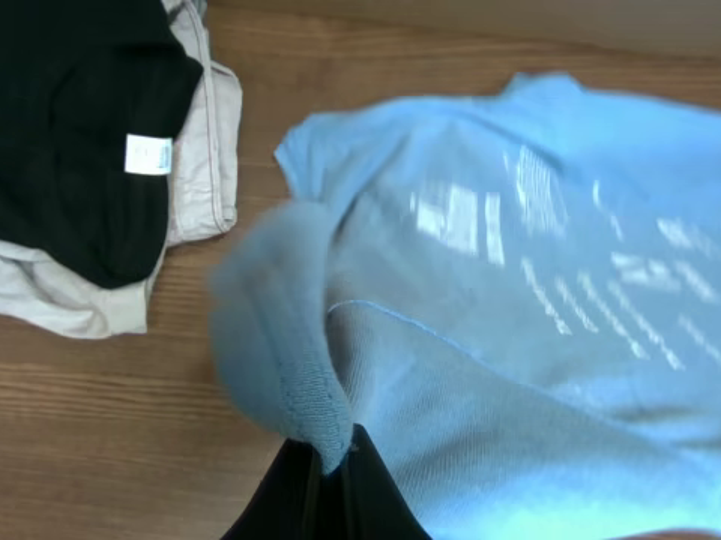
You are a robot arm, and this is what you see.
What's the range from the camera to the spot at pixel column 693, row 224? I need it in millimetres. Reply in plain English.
The distance between the lens and the spot at pixel column 693, row 224 is 479 mm.

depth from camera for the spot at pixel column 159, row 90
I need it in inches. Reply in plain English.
The spot at pixel column 159, row 90 has a depth from the camera of 13 in.

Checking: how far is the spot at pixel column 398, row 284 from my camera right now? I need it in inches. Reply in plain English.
The distance from the camera to the spot at pixel column 398, row 284 is 17 in.

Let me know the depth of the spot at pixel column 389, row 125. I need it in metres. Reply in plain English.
From the viewpoint of this photo, the spot at pixel column 389, row 125 is 0.47 m away.

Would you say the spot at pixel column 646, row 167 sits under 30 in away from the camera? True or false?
true

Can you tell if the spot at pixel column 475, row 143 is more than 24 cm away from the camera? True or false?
true

